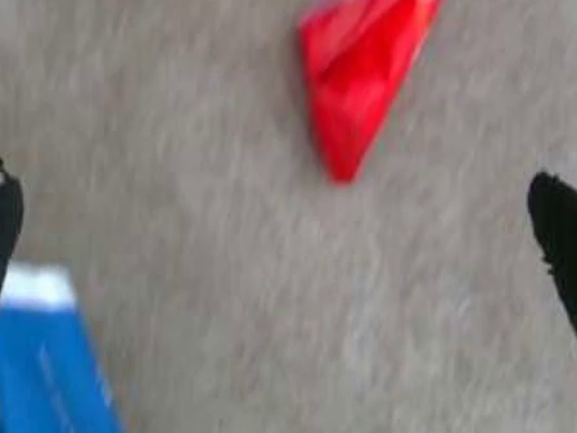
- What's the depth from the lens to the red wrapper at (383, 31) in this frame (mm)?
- Depth: 368 millimetres.
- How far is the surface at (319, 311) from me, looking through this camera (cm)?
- That's 36.0 centimetres.
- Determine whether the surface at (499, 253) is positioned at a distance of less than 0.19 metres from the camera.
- No.
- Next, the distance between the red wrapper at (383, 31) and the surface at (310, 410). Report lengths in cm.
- Somewhere around 16.9 centimetres.
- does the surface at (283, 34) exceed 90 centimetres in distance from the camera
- No.
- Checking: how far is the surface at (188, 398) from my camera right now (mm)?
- It's about 315 millimetres away.
